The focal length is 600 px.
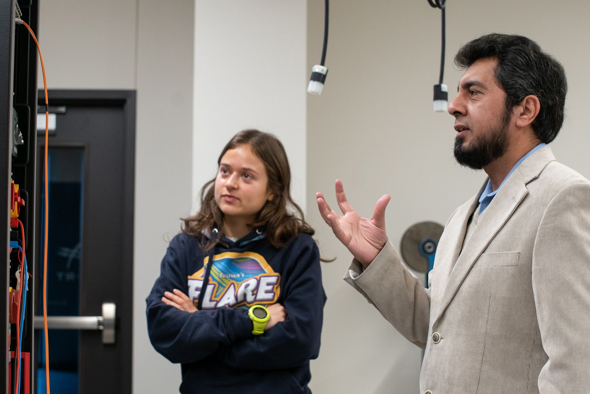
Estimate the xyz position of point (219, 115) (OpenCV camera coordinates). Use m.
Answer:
(-0.32, -0.34, 2.55)

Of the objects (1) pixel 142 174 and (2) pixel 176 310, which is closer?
(2) pixel 176 310

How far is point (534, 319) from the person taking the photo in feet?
3.92

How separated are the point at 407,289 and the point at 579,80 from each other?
2.45 meters

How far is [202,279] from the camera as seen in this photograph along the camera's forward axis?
1777 mm

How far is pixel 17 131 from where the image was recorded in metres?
1.09

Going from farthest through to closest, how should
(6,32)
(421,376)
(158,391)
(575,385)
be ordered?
(158,391) → (421,376) → (575,385) → (6,32)

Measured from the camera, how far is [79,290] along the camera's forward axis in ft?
9.89

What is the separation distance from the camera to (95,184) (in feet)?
10.1

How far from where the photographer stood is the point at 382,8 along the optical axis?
3.27 metres

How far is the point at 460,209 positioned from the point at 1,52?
109 cm

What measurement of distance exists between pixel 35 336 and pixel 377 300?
2.15 m

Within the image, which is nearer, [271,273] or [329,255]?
[271,273]

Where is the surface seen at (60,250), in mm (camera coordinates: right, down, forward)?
(-1193, 273, 3036)

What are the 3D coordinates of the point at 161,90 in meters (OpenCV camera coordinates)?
(-0.68, -0.55, 3.06)

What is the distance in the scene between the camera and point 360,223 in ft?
5.00

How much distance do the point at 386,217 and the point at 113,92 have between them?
1557mm

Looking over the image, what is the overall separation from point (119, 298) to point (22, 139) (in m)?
2.03

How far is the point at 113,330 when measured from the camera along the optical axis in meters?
2.98

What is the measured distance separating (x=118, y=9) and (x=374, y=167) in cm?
157

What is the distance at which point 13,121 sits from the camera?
3.30 ft

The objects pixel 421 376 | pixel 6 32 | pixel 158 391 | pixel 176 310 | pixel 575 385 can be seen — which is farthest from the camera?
pixel 158 391

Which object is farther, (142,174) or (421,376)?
(142,174)
